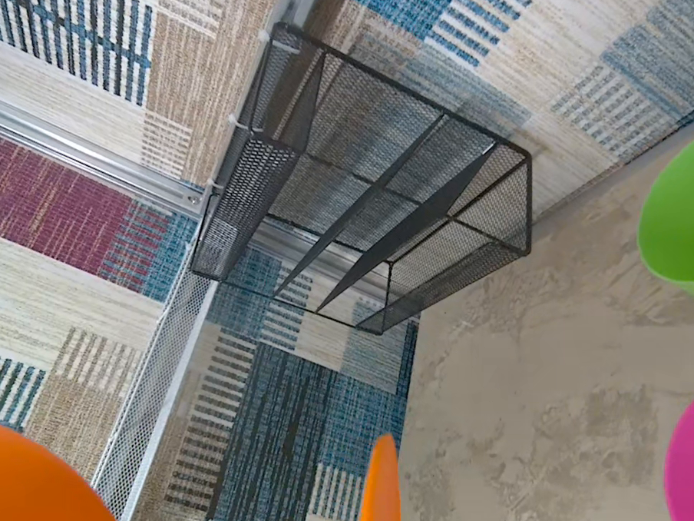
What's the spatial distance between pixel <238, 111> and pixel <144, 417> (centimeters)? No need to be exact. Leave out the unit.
37
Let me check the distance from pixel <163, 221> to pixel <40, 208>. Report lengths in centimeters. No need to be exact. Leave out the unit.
17
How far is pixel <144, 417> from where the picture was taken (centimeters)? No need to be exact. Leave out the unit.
64
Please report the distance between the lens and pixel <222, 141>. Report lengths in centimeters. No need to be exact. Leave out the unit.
72
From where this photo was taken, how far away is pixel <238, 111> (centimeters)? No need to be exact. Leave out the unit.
60
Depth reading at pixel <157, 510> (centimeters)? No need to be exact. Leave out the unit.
68
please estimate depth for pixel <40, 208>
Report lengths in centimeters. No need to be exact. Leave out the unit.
75
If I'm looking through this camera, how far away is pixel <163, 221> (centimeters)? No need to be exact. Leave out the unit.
83
